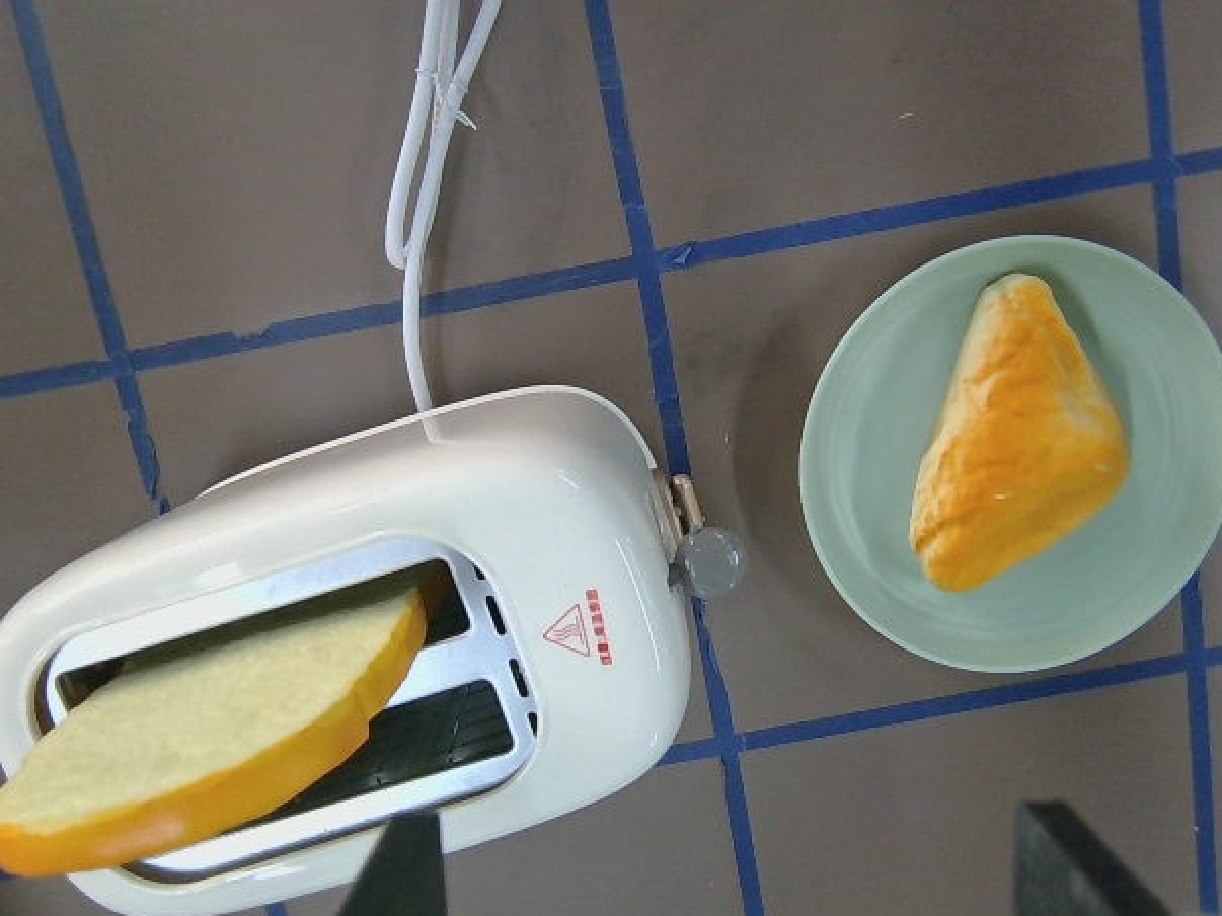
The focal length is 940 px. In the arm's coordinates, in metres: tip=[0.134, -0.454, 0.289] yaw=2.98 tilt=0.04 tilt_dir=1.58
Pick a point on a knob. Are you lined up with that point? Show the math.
Knob: at (710, 562)
Spot straight below the gripper: (686, 599)
Offset right in the picture ≈ 0.008 m
Offset up in the picture ≈ 0.011 m
Picture right, in the arm's axes = (cos(yaw), sin(yaw)) = (cos(2.98), sin(2.98)) = (-0.987, 0.161)
Picture up, in the arm's axes = (-sin(yaw), cos(yaw)) = (-0.161, -0.987)
Move = offset right * picture right + offset up * picture up = 0.008 * (-0.987, 0.161) + 0.011 * (-0.161, -0.987) = (-0.010, -0.010) m
Target = tip + move = (0.134, -0.454) + (-0.010, -0.010) = (0.124, -0.464) m
Distance to move = sqrt((-0.010)^2 + (-0.010)^2) = 0.014 m
Lined up (within 0.02 m)? 0.014 < 0.02, so yes
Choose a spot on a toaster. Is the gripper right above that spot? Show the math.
Toaster: at (550, 527)
Spot straight below the gripper: (686, 599)
Offset right in the picture ≈ -0.042 m
Offset up in the picture ≈ 0.030 m
Picture right, in the arm's axes = (cos(yaw), sin(yaw)) = (cos(2.98), sin(2.98)) = (-0.987, 0.161)
Picture up, in the arm's axes = (-sin(yaw), cos(yaw)) = (-0.161, -0.987)
Move = offset right * picture right + offset up * picture up = -0.042 * (-0.987, 0.161) + 0.030 * (-0.161, -0.987) = (0.037, -0.036) m
Target = tip + move = (0.134, -0.454) + (0.037, -0.036) = (0.171, -0.490) m
Distance to move = sqrt(0.037^2 + (-0.036)^2) = 0.052 m
Lined up (within 0.02 m)? 0.052 >= 0.02, so no
